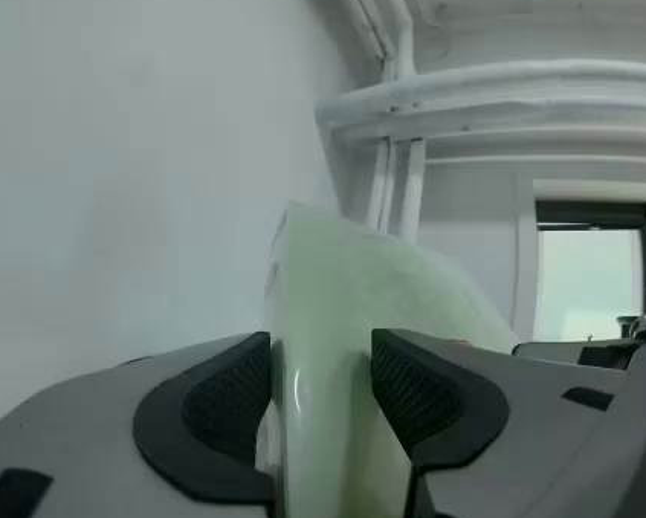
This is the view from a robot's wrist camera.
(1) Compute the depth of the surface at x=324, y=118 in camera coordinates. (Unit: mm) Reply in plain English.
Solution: The distance from the camera to the surface at x=324, y=118 is 1100 mm.
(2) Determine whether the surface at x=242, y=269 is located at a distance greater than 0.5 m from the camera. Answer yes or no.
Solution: Yes
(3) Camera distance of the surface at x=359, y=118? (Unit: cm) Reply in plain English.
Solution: Measured from the camera, the surface at x=359, y=118 is 112.2 cm away.
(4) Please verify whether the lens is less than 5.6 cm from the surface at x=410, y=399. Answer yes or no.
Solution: No
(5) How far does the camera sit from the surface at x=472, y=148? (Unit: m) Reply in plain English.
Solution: The distance between the lens and the surface at x=472, y=148 is 1.095 m.
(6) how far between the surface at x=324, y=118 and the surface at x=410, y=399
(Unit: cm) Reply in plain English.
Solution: Going straight from the surface at x=324, y=118 to the surface at x=410, y=399 covers 130.5 cm.
